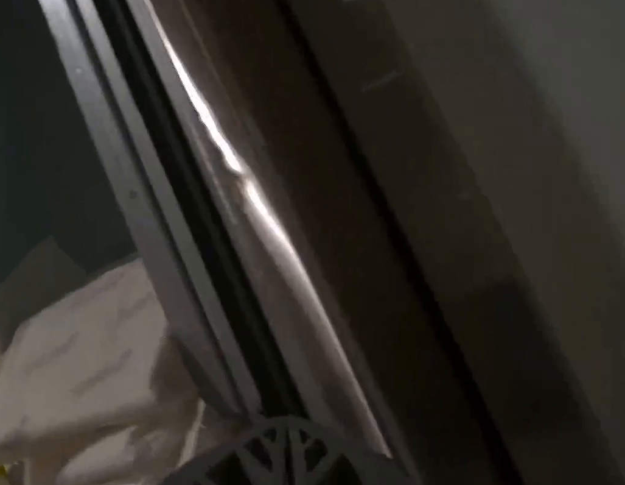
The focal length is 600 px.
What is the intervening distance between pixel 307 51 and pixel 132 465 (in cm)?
13.2

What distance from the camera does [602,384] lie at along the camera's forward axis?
5.79 inches

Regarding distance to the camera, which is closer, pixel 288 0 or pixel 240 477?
pixel 240 477

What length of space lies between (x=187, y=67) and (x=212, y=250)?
5.2 cm

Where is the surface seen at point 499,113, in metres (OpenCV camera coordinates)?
(0.049, -0.034, 0.155)

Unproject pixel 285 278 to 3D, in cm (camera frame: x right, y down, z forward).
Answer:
(-0.7, 0.9, 15.4)

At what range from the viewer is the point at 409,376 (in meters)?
0.155

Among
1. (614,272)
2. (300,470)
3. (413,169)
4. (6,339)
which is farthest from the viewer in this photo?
(6,339)

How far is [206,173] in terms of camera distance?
16.5 cm

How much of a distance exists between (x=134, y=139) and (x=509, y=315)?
12.1 centimetres

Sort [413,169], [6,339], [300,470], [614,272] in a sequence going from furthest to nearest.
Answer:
[6,339] > [413,169] > [614,272] > [300,470]

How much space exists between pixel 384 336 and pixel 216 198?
59 mm

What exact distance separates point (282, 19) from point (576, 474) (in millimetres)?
153

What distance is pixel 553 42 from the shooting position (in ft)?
0.483

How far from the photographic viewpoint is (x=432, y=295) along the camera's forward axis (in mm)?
166

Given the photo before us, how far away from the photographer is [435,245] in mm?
163

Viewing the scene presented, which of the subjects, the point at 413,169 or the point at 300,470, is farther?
the point at 413,169

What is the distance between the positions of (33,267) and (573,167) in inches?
7.62

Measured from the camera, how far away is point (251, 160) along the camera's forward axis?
157 mm

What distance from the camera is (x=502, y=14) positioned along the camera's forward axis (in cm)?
15.2

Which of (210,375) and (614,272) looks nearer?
(614,272)

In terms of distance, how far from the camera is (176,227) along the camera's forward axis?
176 mm

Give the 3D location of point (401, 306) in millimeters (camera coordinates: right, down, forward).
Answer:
(25, 17, 162)
